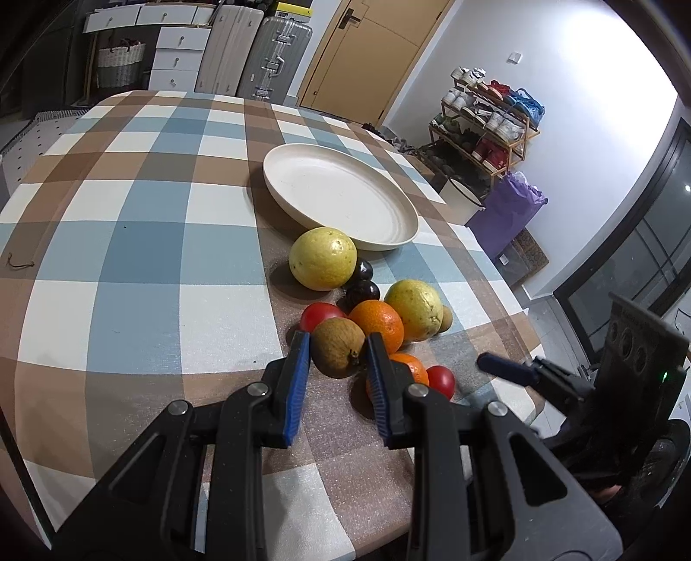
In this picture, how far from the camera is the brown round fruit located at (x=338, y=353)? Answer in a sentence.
It's about 11.4 centimeters away.
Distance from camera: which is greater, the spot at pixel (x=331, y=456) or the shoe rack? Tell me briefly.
Farther: the shoe rack
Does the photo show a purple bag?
yep
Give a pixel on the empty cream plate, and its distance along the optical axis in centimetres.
(x=341, y=201), 33.6 centimeters
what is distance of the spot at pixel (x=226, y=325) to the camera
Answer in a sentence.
I'd say 16.9 centimeters.
